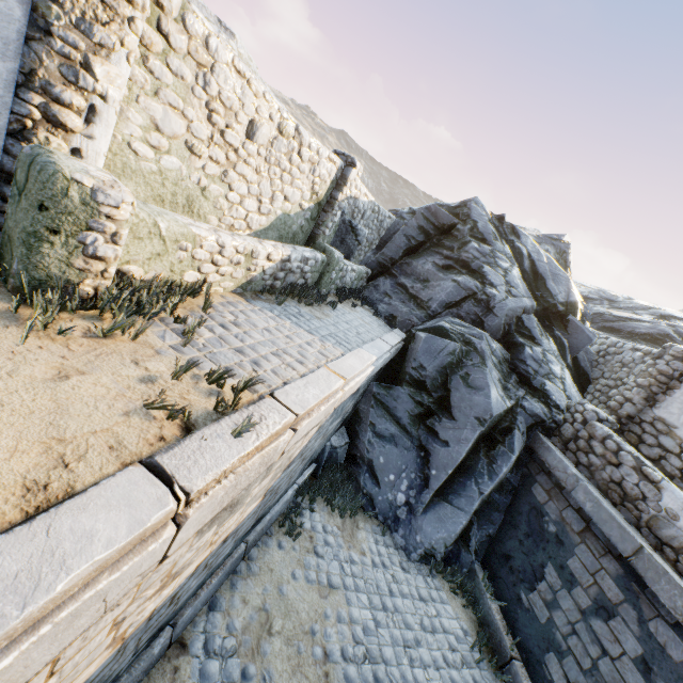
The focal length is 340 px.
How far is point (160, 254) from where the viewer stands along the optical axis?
3975 mm

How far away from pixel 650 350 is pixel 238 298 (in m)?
9.59

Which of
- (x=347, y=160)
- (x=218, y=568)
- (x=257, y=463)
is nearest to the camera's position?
(x=257, y=463)

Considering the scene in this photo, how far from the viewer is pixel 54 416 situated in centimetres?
216

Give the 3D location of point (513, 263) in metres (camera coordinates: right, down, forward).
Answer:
(5.20, -2.37, 10.31)

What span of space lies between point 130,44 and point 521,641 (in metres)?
10.1

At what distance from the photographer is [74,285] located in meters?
3.10

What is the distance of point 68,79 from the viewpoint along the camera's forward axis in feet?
9.84

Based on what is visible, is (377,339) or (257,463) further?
(377,339)

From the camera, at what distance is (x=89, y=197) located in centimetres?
284

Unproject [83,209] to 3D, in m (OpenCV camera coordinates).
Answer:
(-2.16, -1.11, 2.86)

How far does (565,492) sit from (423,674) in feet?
14.2

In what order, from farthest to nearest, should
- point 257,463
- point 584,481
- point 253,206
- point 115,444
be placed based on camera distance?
1. point 584,481
2. point 253,206
3. point 257,463
4. point 115,444

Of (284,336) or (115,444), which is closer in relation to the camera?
(115,444)

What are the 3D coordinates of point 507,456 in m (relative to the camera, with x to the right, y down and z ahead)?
(3.76, 2.60, 7.74)

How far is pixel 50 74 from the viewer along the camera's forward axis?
291 cm

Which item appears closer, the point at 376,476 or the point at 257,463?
the point at 257,463

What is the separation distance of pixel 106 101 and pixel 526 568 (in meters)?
9.71

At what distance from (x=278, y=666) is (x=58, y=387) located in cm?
459

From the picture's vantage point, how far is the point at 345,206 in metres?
9.35

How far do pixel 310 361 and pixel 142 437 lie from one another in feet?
9.01

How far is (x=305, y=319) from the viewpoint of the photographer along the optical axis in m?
6.49

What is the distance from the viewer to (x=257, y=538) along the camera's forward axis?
5.73m
